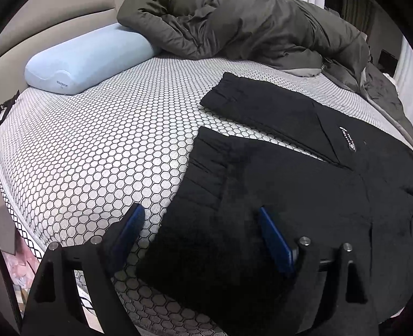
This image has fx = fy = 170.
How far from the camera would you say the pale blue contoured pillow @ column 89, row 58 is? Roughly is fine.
I'd say 27 cm.
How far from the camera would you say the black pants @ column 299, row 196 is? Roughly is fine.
I'd say 14 cm.
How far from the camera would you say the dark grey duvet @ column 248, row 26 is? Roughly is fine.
I'd say 39 cm.
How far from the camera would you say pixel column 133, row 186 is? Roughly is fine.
I'd say 15 cm.
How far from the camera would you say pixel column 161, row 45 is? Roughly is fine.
I'd say 44 cm.
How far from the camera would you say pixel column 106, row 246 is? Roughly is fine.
I'd say 7 cm.
